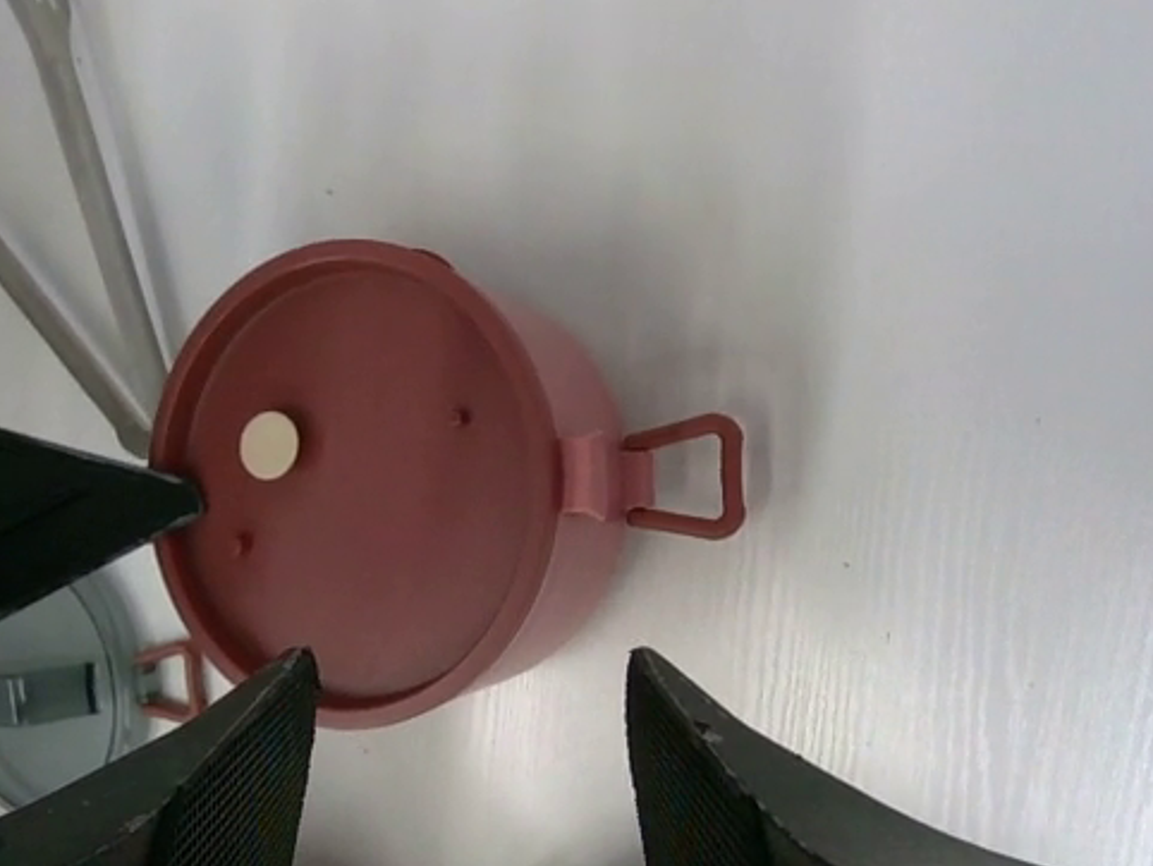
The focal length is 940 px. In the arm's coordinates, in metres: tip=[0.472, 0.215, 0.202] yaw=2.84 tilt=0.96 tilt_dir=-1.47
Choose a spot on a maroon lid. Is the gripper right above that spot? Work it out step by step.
Maroon lid: pixel (388, 556)
Where the gripper would land: (738, 587)
Gap right in the picture ≈ -0.083 m
Gap up in the picture ≈ 0.011 m
Picture right, in the arm's axes = (cos(yaw), sin(yaw)) = (cos(2.84), sin(2.84)) = (-0.955, 0.297)
Picture up, in the arm's axes = (-sin(yaw), cos(yaw)) = (-0.297, -0.955)
Move = gap right * picture right + gap up * picture up = -0.083 * (-0.955, 0.297) + 0.011 * (-0.297, -0.955) = (0.076, -0.035) m
New position = tip + move = (0.472, 0.215) + (0.076, -0.035) = (0.548, 0.180) m
Distance to move = sqrt(0.076^2 + (-0.035)^2) = 0.084 m
Lined up (within 0.02 m)? 0.084 >= 0.02, so no
